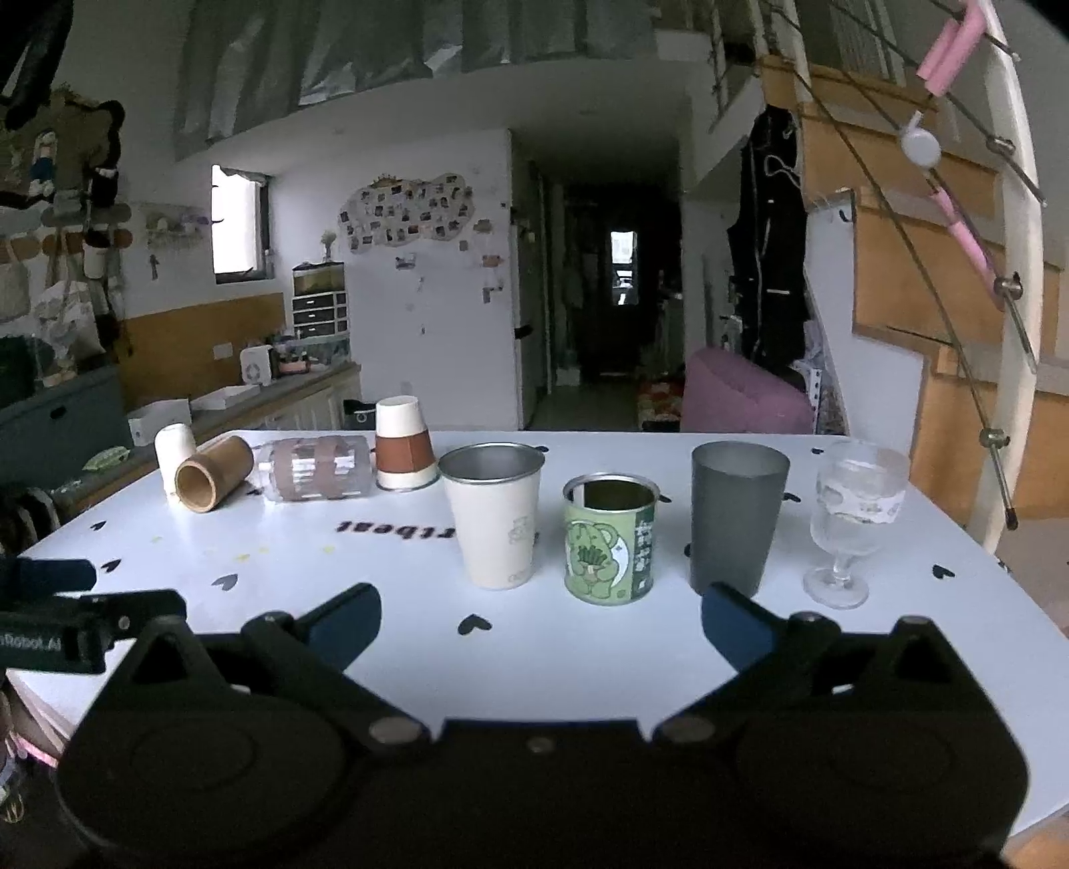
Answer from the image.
[request] Would the grey tumbler be on the right or left hand side of a person facing the camera head-on?
[a] left [b] right
[reply] a
[request] If a box is put right beside the white metal cup on its left-hand side in the picture, is it horizontally closer to the grey tumbler than the white metal cup is?
[a] yes [b] no
[reply] b
